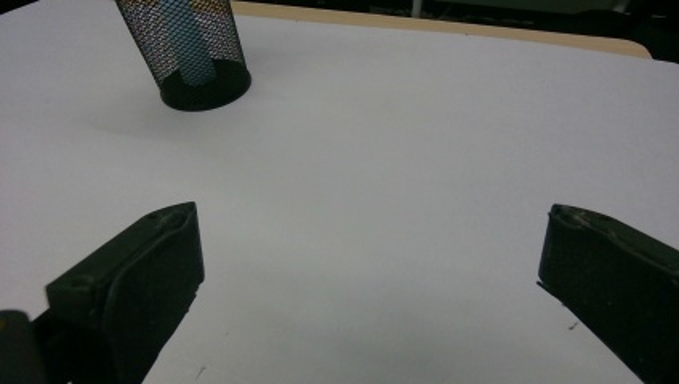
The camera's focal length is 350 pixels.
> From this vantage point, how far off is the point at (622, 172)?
233 millimeters.
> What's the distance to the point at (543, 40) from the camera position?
Depth: 412 millimeters.
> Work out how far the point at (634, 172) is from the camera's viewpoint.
The camera is 232 millimeters from the point at (634, 172).
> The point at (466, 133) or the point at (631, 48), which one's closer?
Pretty sure it's the point at (466, 133).
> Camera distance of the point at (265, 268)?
193 millimeters.
